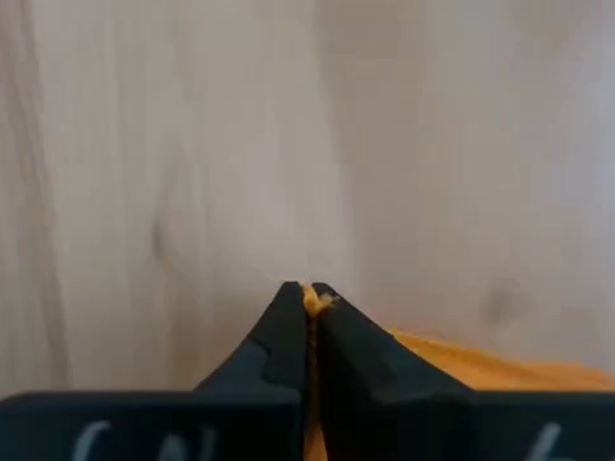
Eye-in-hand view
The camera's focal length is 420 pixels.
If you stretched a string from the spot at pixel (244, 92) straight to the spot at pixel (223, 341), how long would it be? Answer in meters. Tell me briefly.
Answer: Close to 0.08 m.
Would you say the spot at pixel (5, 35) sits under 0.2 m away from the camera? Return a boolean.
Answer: True
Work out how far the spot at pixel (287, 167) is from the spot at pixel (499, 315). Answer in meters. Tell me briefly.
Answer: Somewhere around 0.09 m.
